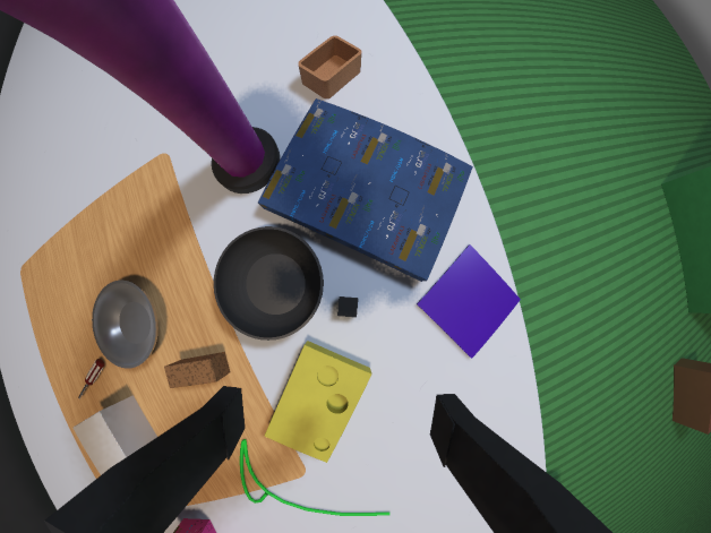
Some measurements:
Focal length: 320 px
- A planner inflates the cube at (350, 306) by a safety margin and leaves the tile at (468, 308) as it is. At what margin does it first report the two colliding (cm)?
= 7.2
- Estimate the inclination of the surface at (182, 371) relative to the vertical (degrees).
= 90
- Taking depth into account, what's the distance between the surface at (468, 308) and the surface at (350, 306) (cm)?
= 14.7
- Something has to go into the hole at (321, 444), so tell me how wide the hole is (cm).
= 1.9
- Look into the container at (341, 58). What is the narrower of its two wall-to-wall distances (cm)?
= 4.5
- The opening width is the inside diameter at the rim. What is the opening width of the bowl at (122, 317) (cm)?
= 11.0
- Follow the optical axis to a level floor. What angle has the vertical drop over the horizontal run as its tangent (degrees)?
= 85
